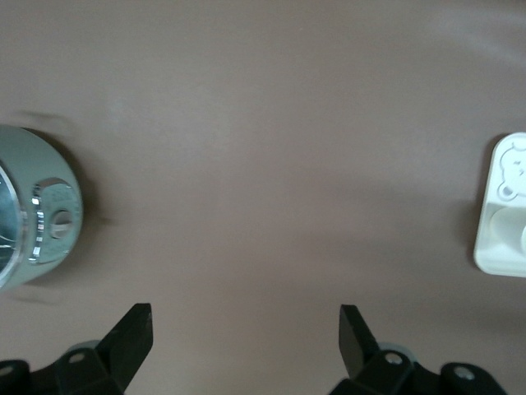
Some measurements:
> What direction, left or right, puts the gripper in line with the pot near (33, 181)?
Left
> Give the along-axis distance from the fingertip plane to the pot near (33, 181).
About 25.4 cm
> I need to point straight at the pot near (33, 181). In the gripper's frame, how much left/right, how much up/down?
Left by 29.3 cm; up by 6.6 cm
